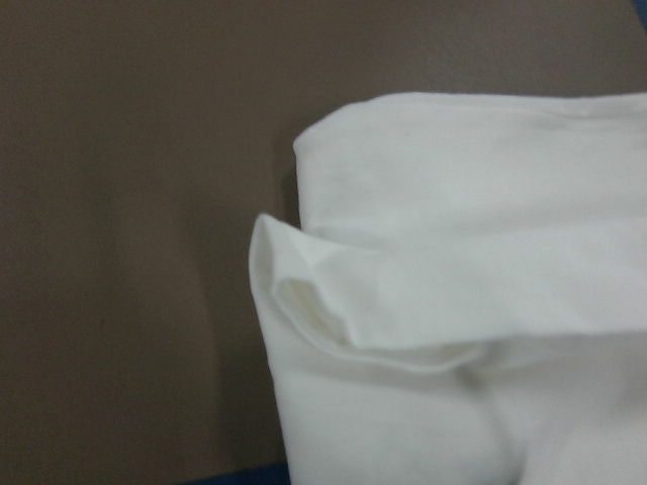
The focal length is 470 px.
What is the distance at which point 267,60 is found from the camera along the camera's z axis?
0.22 meters

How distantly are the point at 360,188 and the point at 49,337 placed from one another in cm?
14.2

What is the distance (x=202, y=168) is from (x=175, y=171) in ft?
0.04

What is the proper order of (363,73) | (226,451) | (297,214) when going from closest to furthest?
(226,451)
(297,214)
(363,73)

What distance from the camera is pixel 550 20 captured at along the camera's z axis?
231mm

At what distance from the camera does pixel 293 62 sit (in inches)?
8.82

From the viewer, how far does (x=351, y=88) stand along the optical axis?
0.719ft

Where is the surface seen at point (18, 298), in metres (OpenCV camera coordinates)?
(-0.123, 0.021, 0.189)

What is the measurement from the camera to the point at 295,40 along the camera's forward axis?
227mm

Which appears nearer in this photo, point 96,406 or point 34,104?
point 96,406

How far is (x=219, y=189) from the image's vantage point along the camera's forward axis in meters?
0.20

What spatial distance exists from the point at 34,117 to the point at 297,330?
0.15m

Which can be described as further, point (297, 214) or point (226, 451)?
point (297, 214)

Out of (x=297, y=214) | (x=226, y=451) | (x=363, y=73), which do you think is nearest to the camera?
(x=226, y=451)

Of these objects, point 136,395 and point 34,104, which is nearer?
point 136,395

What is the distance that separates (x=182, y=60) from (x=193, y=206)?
0.08 metres

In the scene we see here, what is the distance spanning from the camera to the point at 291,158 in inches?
8.24

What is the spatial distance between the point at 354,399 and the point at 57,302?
0.414ft

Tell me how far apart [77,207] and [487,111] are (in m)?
0.19

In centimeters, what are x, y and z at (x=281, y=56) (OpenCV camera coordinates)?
(-2.0, -9.1, 22.5)

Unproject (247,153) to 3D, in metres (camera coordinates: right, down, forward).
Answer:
(-0.034, -0.041, 0.210)

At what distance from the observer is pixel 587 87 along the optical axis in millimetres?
221

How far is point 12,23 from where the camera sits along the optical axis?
0.746ft
